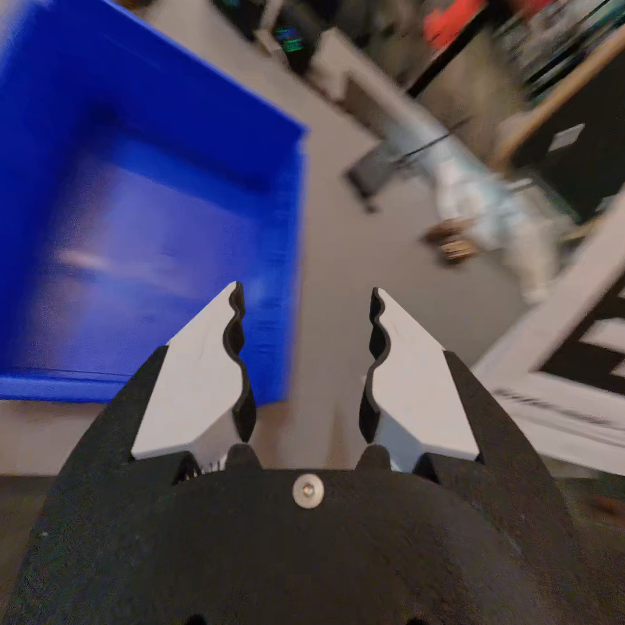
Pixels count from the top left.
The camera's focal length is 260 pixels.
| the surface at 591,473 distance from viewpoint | 717 mm |
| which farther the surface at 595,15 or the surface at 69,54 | the surface at 595,15 |
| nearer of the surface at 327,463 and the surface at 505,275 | the surface at 327,463 |
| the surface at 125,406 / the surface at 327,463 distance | 321 mm |
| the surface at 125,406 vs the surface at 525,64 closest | the surface at 125,406 |
